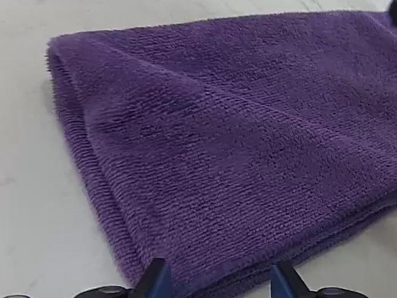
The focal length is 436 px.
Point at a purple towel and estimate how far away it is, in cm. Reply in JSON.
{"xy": [247, 143], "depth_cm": 20.8}
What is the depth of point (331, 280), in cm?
20.6
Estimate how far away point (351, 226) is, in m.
0.222
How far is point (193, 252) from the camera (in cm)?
17.5
